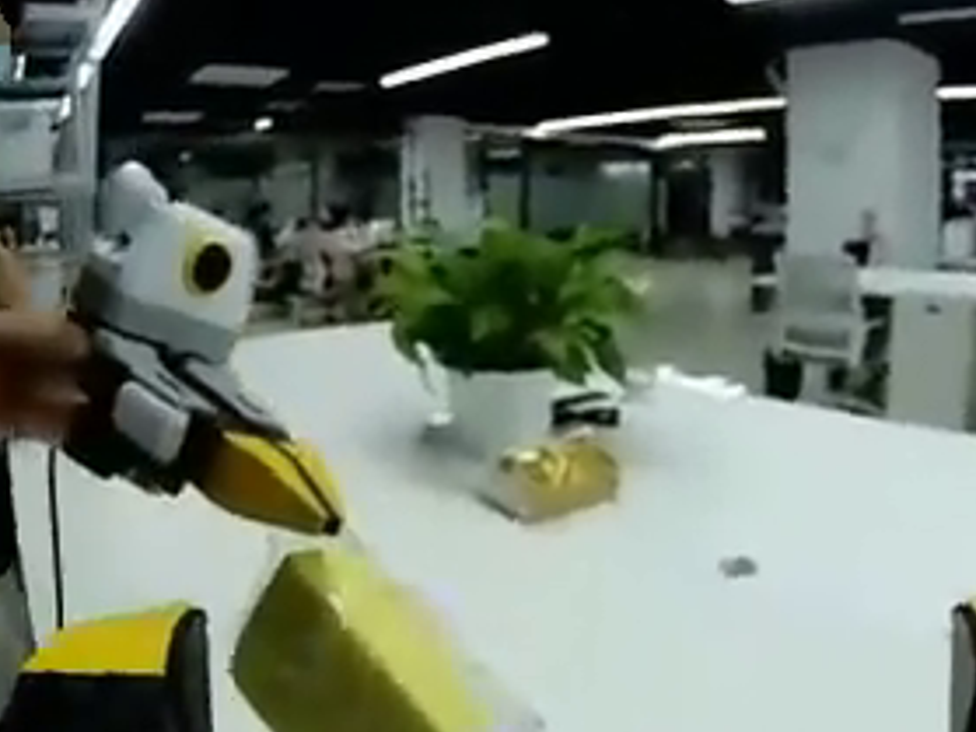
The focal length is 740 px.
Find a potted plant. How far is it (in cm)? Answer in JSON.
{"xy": [519, 313], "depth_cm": 94.5}
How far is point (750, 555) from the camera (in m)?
0.70
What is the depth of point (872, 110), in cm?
508.4
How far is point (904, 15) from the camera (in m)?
4.74
